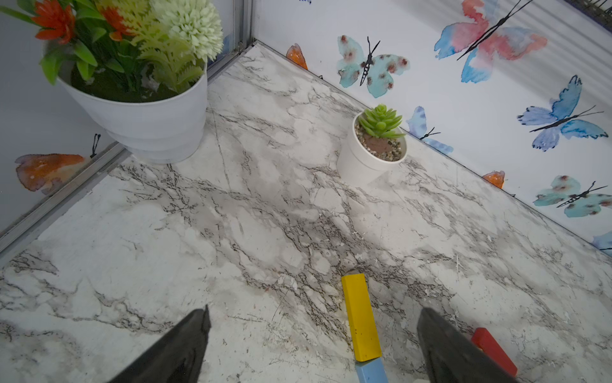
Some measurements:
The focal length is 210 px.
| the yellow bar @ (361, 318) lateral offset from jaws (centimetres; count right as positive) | 6.6 |
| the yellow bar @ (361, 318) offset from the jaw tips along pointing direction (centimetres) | 11.2 |
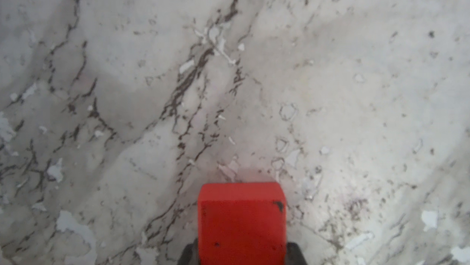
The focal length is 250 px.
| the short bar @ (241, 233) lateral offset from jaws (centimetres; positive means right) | 0.2 |
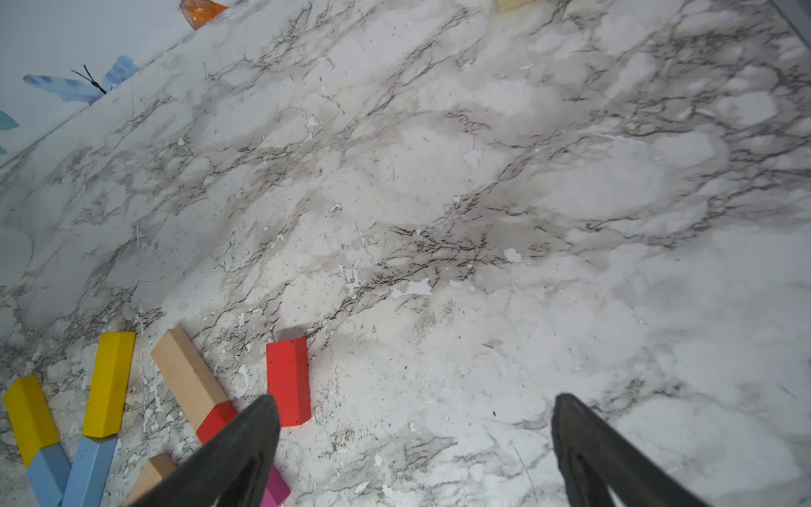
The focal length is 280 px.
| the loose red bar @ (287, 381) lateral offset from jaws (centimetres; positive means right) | -9.5 |
